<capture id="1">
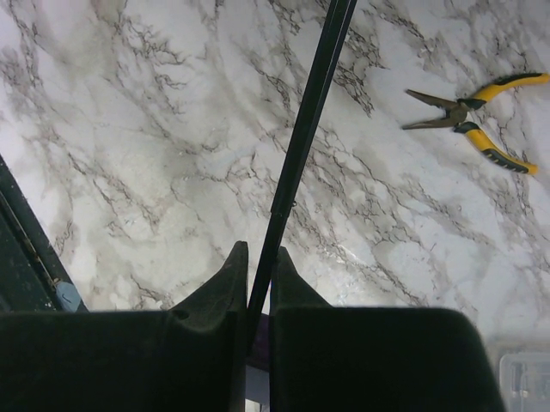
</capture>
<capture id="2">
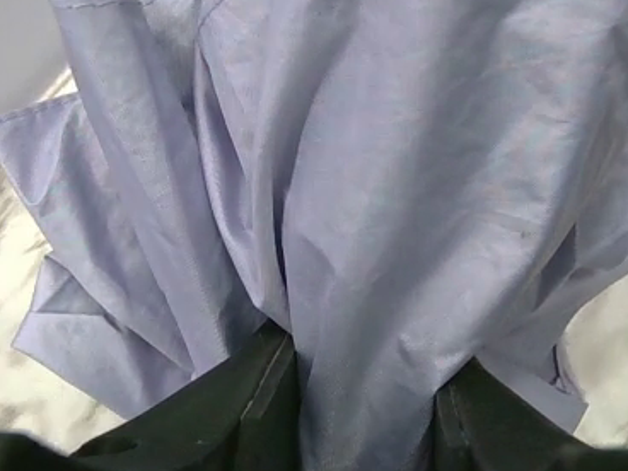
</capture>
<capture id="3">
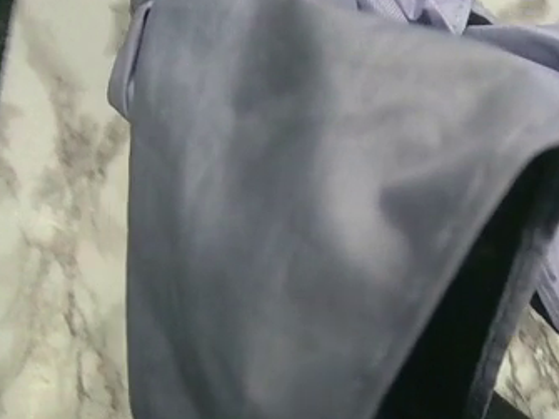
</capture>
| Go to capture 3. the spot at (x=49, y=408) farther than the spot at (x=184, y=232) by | 34.9 cm |
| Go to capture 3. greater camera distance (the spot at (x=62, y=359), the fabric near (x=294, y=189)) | the spot at (x=62, y=359) |
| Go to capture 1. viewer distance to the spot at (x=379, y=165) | 37.2 cm |
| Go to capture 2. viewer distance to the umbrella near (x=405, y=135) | 9.0 cm |
